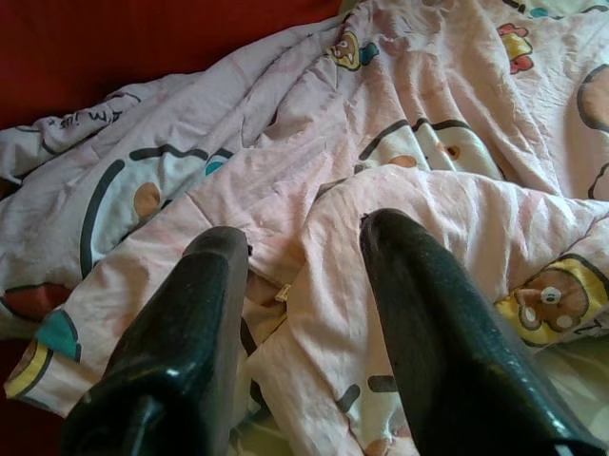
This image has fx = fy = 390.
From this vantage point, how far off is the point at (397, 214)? 9.5cm.
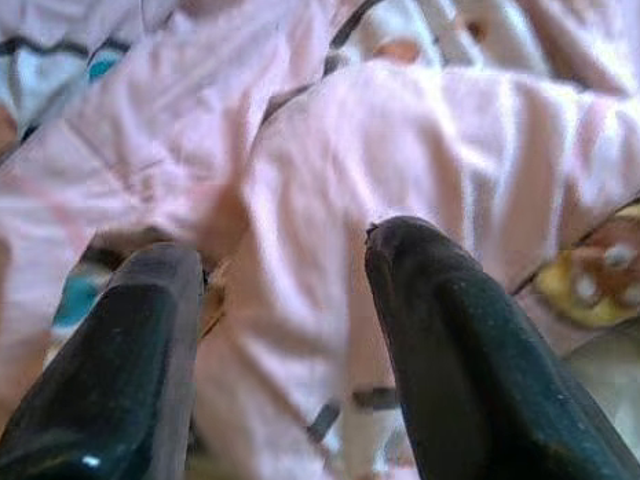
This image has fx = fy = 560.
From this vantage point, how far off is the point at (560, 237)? 27.4cm.
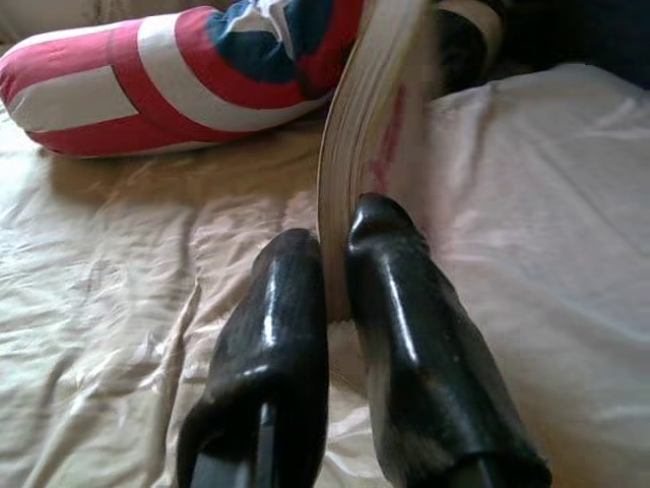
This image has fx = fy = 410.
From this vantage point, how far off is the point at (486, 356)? 6.5cm.
